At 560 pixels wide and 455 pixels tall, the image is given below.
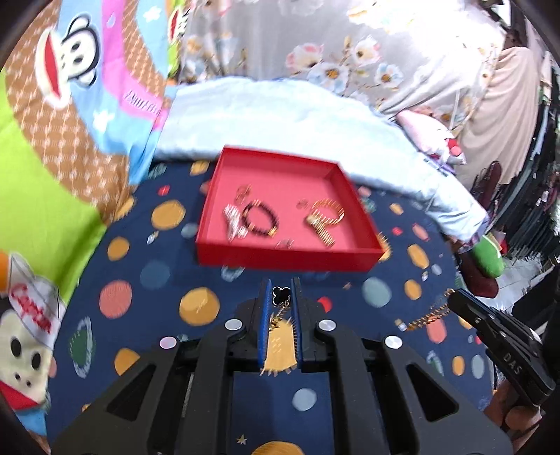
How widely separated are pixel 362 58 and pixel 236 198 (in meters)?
1.079

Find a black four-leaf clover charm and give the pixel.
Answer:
(280,294)

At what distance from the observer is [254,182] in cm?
39.8

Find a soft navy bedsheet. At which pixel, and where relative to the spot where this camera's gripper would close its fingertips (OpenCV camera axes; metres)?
(360, 324), offset (0.102, 0.088, 0.109)

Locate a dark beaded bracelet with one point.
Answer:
(260, 219)

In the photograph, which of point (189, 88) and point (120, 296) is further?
point (189, 88)

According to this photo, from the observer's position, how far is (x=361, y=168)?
48.0 centimetres

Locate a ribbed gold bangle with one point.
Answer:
(328,212)

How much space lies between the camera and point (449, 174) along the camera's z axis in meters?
0.799

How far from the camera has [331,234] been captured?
0.343m

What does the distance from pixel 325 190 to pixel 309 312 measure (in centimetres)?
37.4

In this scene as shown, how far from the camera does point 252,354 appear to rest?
62 millimetres

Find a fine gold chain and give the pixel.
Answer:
[426,317]

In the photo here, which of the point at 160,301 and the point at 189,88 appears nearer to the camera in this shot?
the point at 160,301

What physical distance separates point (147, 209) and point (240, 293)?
20.6 centimetres

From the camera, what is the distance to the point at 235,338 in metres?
0.069

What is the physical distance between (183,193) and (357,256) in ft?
0.960

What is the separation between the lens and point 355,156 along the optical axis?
52.6 centimetres

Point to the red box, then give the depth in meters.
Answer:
(315, 259), 0.260 meters

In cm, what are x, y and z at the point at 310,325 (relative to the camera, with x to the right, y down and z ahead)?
(1.2, 3.8, 7.6)

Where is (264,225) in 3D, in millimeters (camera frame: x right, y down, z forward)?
(-24, -2, 326)

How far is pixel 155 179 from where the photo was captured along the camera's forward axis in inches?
14.05

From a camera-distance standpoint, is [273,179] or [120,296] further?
[273,179]
